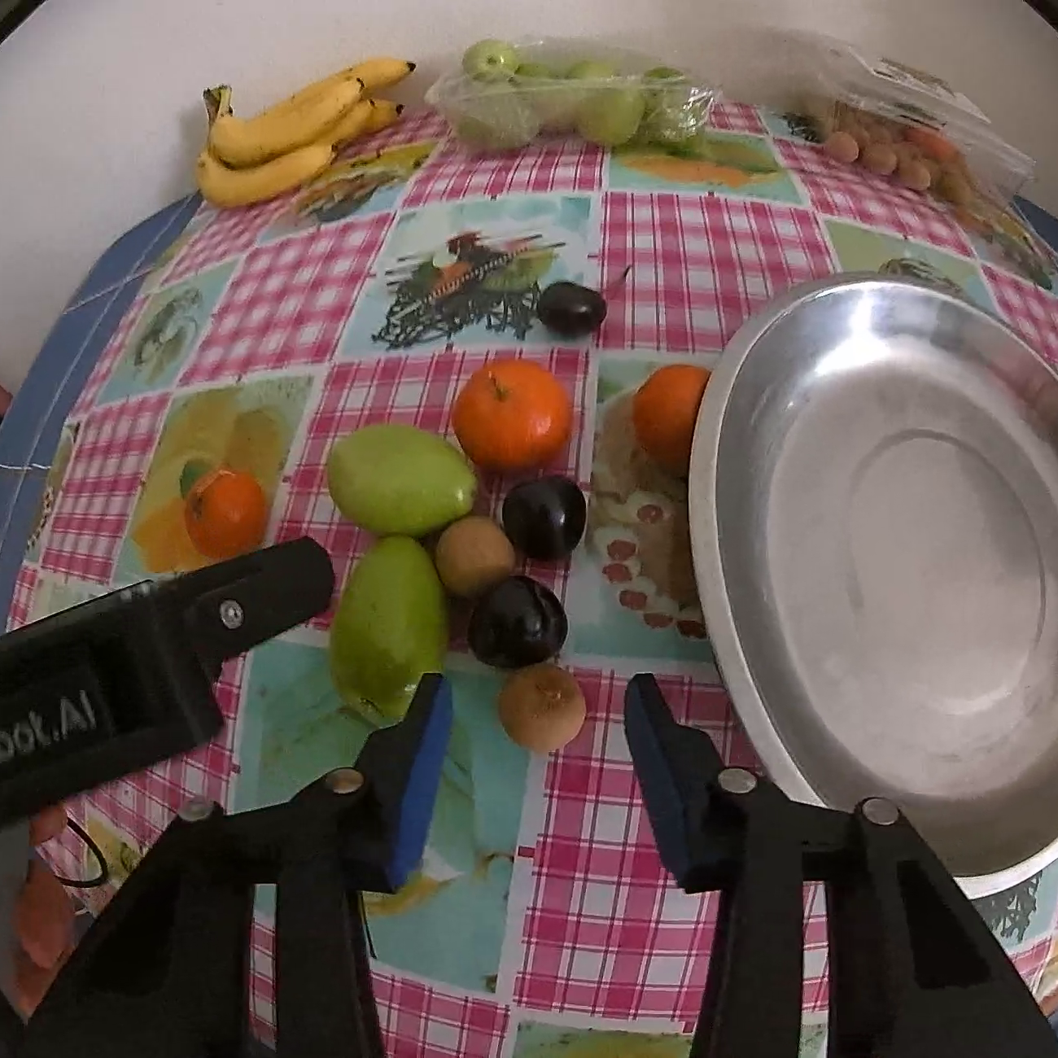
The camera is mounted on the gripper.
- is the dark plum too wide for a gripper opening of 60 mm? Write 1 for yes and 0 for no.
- 0
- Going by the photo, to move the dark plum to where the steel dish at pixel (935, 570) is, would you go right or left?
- right
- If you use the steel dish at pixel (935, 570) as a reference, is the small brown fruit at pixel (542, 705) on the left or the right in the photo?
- left
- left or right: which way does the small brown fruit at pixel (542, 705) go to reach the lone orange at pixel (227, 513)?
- left
